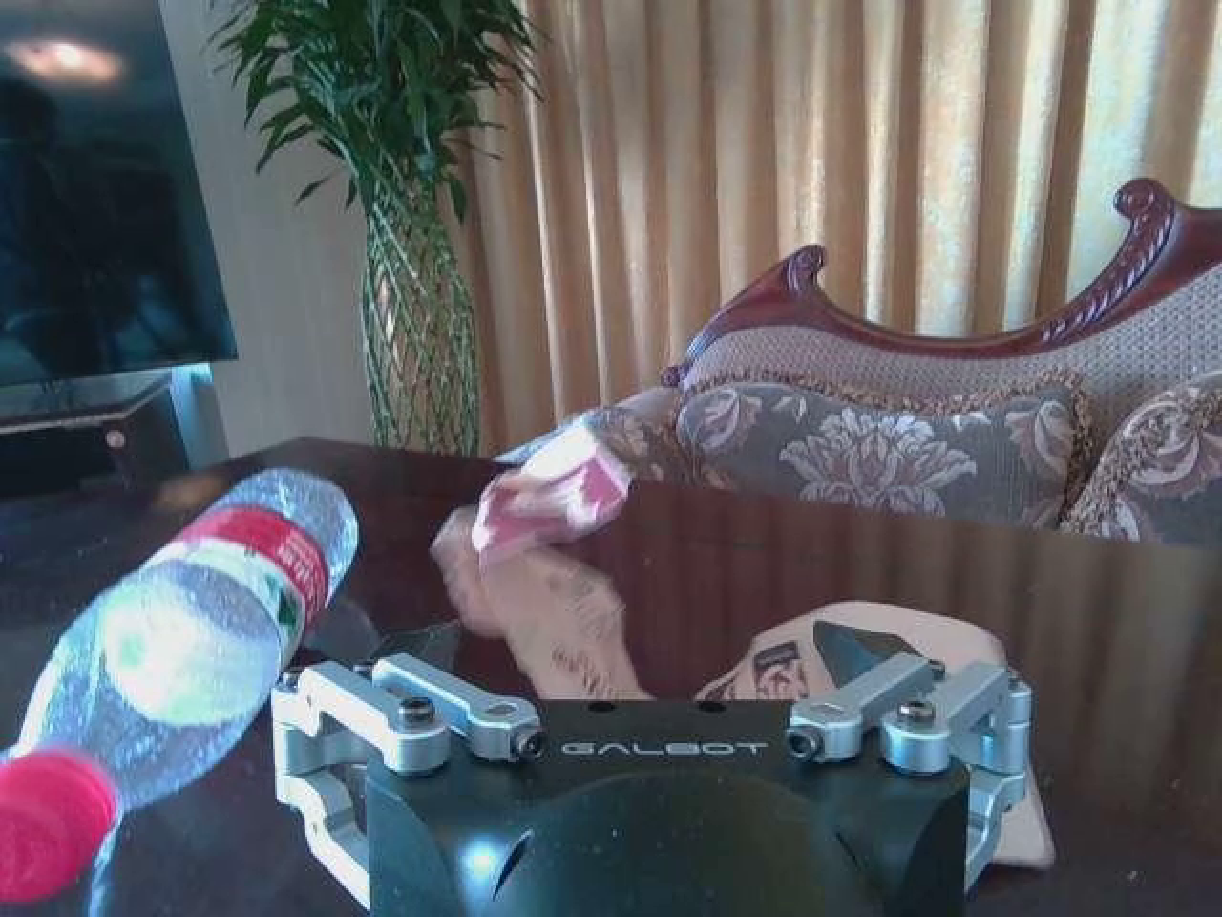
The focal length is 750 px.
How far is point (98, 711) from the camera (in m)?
0.197
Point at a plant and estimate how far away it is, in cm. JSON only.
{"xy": [375, 81], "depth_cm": 169.4}
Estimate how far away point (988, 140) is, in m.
1.766
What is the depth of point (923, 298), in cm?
195.6
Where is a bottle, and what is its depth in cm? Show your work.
Location: (155, 682)
Edges: (89, 606), (222, 754)
Apparent size = √((222 − 89)² + (754 − 606)²) = 199 px
True size ≈ 6.0 cm
Depth = focal length × true size ÷ apparent size = 750 × 6.0 ÷ 199 = 22.6 cm
